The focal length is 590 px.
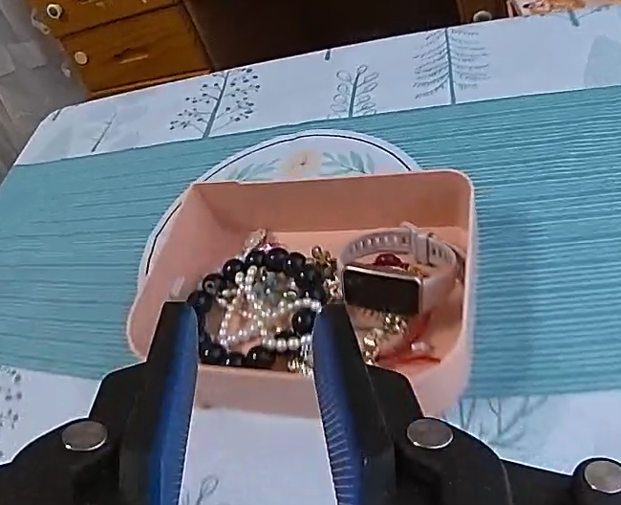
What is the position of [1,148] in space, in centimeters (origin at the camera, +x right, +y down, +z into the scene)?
(-75.4, -24.1, 127.4)

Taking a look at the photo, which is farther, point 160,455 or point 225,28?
point 225,28

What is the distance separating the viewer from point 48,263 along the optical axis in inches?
17.18

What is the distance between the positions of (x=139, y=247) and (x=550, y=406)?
299mm

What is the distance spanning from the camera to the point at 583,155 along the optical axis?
343mm

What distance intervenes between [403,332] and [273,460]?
0.09 meters

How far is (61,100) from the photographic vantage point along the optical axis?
1253 millimetres

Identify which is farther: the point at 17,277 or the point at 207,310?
the point at 17,277

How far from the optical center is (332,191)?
0.34 metres

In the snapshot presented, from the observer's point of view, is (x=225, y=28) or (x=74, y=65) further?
(x=74, y=65)

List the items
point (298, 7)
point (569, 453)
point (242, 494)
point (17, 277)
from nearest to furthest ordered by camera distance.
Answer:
point (569, 453), point (242, 494), point (17, 277), point (298, 7)

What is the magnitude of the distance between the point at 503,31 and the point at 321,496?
392 millimetres

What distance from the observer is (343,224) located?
35.8 centimetres

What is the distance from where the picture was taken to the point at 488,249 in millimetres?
324

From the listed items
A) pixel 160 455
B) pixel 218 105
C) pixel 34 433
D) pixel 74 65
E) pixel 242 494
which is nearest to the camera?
pixel 160 455

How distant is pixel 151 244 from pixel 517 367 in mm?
265

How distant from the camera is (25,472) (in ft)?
0.23

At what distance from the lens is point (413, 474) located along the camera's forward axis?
79 millimetres

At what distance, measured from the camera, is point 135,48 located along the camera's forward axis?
1115 mm

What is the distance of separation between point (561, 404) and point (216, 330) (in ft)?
0.63

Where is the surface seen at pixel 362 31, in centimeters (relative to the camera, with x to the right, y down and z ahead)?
(10.1, -40.3, 102.1)

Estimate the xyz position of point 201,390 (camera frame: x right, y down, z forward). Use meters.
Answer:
(-0.055, 0.071, 0.291)

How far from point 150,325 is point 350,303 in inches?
4.34
